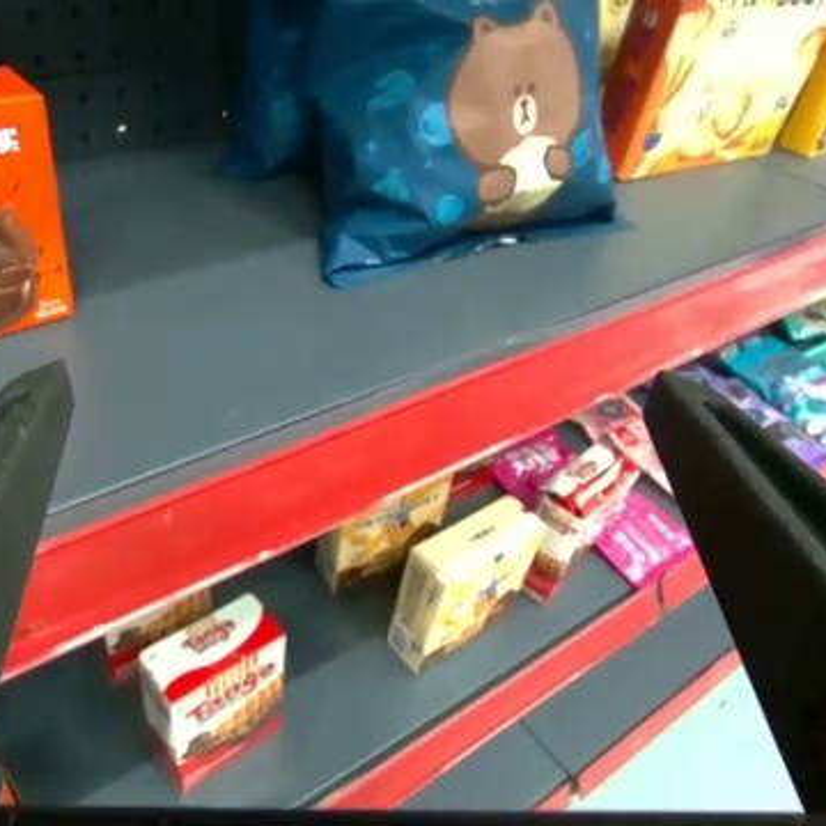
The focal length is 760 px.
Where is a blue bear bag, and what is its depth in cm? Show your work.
Pixel: (455, 81)
Edge pixels: (323, 144), (597, 121)
Size in the image = sqrt((597 - 323)^2 + (144 - 121)^2) = 275 px
Real size ≈ 15.0 cm
Depth = focal length * real size / size in the image = 760 * 15.0 / 275 = 41.5 cm
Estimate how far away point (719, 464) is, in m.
0.103
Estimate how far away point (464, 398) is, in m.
0.354
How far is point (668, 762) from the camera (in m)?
1.194
